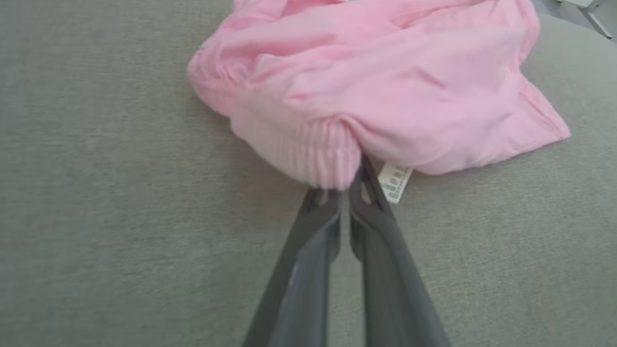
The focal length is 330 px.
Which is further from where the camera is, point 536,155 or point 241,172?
point 536,155

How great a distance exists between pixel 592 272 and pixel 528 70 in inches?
8.17

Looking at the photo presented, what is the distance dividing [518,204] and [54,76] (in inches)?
12.28

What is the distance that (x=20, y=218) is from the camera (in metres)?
0.150

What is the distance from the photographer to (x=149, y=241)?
16.1cm

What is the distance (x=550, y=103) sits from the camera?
308 millimetres

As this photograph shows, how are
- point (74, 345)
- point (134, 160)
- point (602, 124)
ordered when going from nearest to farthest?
1. point (74, 345)
2. point (134, 160)
3. point (602, 124)

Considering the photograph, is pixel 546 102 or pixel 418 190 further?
pixel 546 102

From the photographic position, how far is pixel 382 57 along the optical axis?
0.496 ft

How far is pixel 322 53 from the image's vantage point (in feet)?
0.492

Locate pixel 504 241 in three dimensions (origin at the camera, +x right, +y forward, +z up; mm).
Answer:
(135, 220, -47)

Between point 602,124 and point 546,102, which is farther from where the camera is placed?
point 602,124

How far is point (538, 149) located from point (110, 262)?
31.8cm

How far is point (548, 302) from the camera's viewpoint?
214 millimetres

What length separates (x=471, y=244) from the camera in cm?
21.1

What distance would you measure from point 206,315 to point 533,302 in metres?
0.202

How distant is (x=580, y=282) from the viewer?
228 millimetres

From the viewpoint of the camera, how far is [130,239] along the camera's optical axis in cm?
15.9

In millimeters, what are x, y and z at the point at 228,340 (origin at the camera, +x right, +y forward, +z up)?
(-36, 156, -75)

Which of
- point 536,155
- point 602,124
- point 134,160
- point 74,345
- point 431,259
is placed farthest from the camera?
point 602,124

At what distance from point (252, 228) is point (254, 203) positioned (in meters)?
0.013

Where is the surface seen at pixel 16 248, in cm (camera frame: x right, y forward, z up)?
(-12.4, 14.6, -3.2)

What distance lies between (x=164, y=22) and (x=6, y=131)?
0.110 meters
